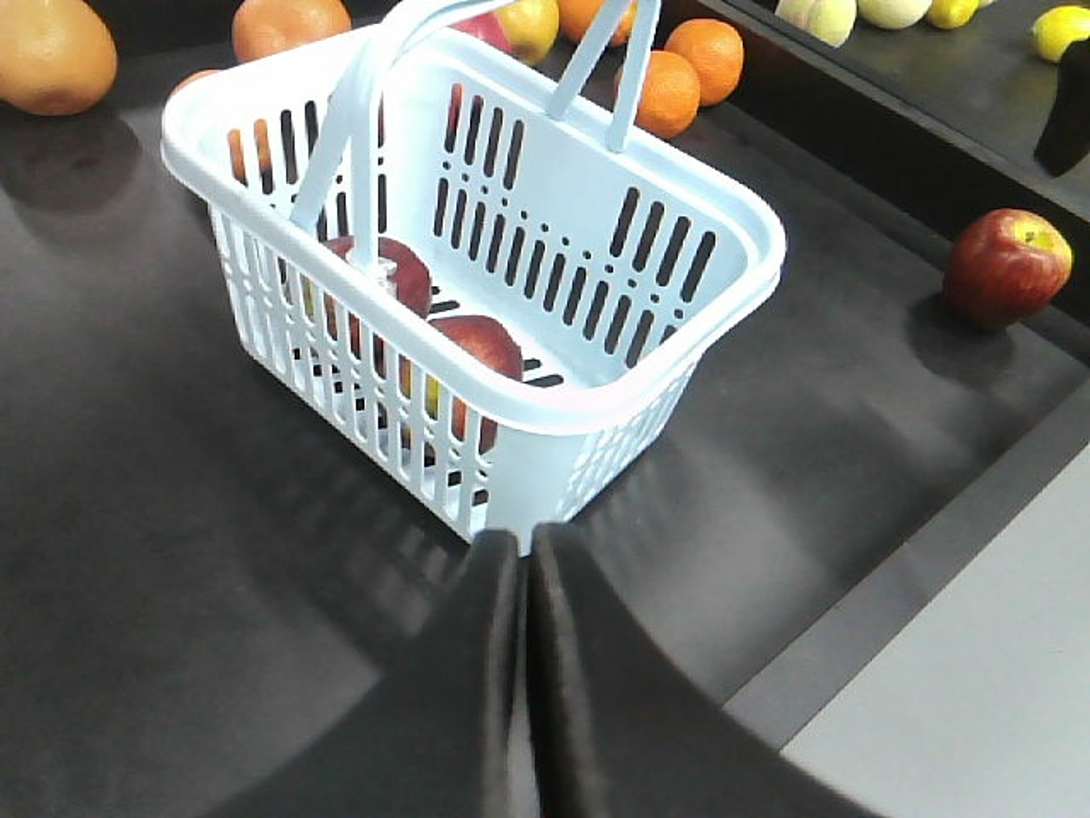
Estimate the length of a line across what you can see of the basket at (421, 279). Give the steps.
Physical size ≈ 24.5 cm
Edge pixels: (266, 366), (667, 144)
Apparent size = √((667 − 266)² + (366 − 144)²) = 458 px
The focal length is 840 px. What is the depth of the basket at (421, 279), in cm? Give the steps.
Depth = focal length × physical size / apparent size = 840 × 24.5 / 458 = 44.9 cm
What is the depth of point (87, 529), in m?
0.407
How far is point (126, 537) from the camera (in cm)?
40.7
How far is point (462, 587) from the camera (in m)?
0.096
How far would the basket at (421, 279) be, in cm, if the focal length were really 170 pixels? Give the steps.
Depth = focal length × physical size / apparent size = 170 × 24.5 / 458 = 9.1 cm
